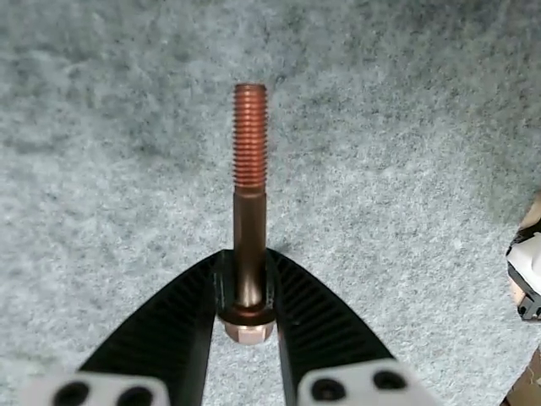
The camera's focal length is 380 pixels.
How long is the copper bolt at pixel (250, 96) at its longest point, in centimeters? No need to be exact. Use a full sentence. From one end to the other, the copper bolt at pixel (250, 96) is roughly 7 cm.
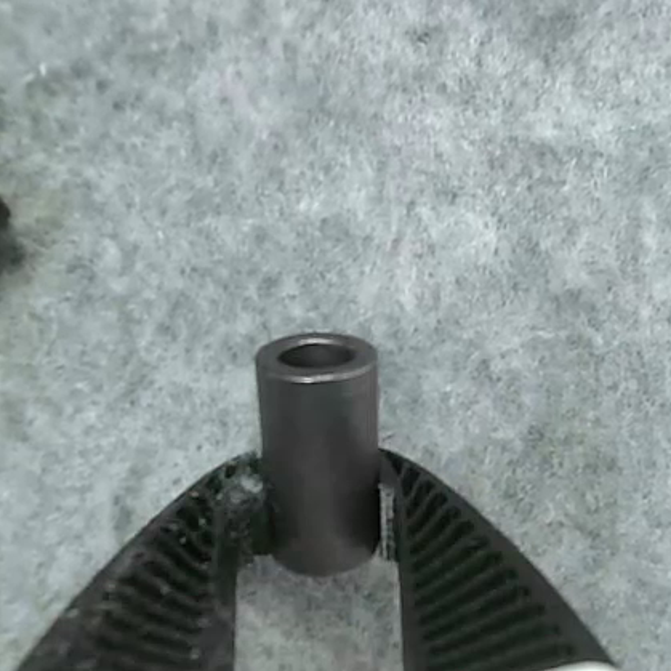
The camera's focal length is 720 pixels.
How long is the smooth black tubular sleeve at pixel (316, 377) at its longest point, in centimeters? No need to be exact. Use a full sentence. From one end to the other, the smooth black tubular sleeve at pixel (316, 377) is roughly 4 cm.
